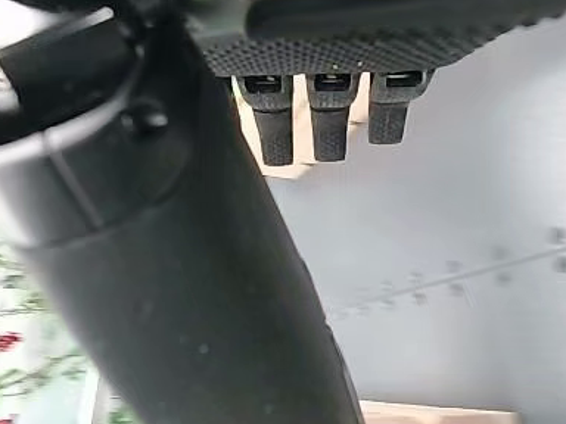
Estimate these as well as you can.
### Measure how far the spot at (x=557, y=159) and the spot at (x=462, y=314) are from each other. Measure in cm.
13.0 cm

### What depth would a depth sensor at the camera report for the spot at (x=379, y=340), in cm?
44.1 cm

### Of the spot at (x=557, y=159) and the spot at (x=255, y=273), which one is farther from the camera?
the spot at (x=557, y=159)

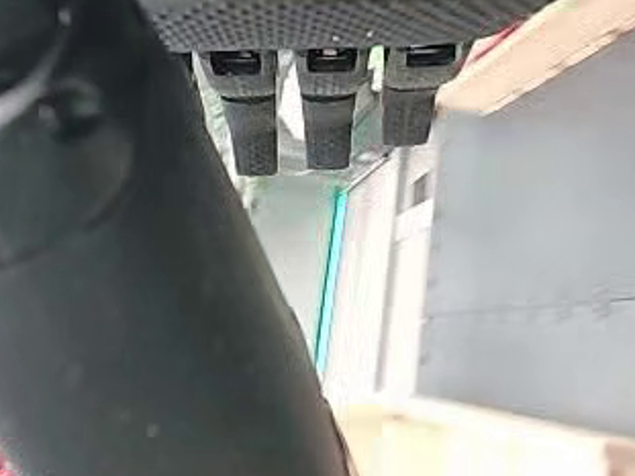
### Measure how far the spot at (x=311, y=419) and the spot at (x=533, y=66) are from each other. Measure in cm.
57.1 cm

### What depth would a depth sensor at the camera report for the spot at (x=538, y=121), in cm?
62.0 cm

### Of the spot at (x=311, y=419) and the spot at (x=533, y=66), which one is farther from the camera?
the spot at (x=533, y=66)

